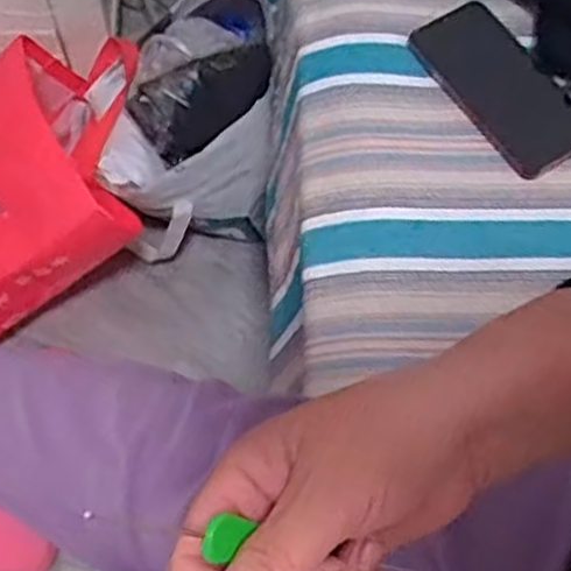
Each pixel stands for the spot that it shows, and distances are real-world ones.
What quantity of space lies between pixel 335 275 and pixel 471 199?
0.411 ft

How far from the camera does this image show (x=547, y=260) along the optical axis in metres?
0.62

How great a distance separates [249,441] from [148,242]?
3.082 ft

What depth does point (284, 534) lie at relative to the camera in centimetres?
24.9

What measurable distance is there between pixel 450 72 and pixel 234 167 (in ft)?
1.35

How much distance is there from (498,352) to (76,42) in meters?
0.89

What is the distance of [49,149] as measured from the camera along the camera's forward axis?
94.3cm

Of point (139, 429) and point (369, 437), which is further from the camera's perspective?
point (139, 429)

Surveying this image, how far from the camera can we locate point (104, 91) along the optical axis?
41.50 inches

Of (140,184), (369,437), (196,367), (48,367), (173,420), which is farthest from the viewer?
(196,367)

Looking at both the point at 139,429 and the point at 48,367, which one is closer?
the point at 139,429

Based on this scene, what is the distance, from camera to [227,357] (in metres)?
1.14

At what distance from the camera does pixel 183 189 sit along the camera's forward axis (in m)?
1.03

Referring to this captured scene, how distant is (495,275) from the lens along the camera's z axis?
613 millimetres

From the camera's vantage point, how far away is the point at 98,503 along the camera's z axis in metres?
0.51

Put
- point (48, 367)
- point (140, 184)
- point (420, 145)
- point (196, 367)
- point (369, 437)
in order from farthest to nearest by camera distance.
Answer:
point (196, 367) > point (140, 184) > point (420, 145) > point (48, 367) > point (369, 437)

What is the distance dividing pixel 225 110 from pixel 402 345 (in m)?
0.49

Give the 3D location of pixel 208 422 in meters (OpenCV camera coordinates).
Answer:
(-0.045, 0.080, 0.478)

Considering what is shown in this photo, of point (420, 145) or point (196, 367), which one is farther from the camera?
point (196, 367)

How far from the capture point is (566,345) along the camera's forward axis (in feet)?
0.98

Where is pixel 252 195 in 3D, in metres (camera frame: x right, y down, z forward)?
(-0.043, -0.119, 1.107)

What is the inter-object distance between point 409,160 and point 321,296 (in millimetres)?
135

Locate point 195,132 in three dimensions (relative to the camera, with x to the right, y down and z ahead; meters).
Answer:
(-0.106, -0.180, 0.991)
